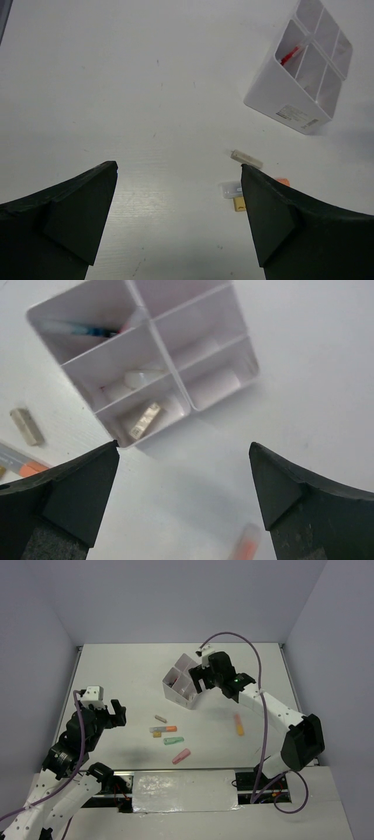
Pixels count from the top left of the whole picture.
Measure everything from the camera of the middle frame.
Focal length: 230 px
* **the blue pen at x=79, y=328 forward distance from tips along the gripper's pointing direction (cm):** 14.3
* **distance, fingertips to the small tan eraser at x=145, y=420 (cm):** 15.9
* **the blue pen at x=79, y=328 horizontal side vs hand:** left
